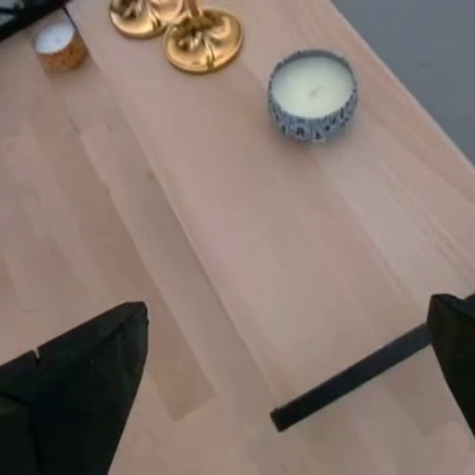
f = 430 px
Were the photo reflected across its horizontal midline, where would the patterned blue-and-white candle tin located at (x=314, y=91) end up, left or right?
(A) left
(B) right
Answer:
(B) right
Which direction of camera yaw, right or left, would take the patterned blue-and-white candle tin located at (x=314, y=91) farther from the middle of the image?
(A) left
(B) right
Answer:
(A) left
